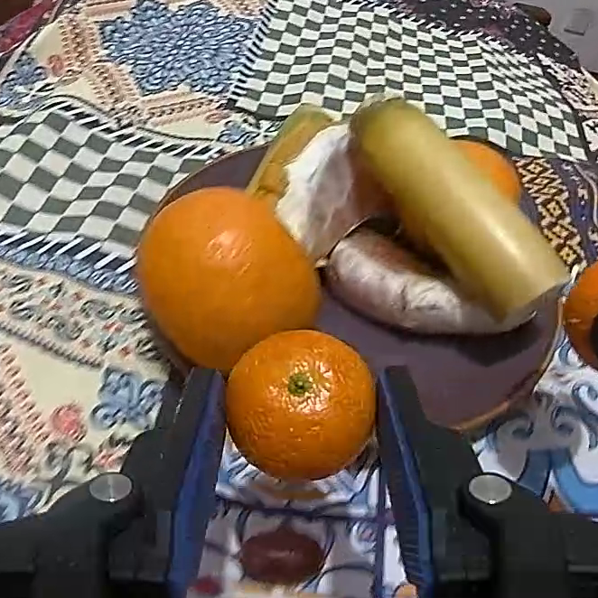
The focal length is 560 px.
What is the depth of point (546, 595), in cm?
5.4
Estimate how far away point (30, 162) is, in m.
0.273
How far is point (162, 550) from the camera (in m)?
0.068
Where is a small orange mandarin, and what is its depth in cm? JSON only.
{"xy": [300, 402], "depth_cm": 10.7}
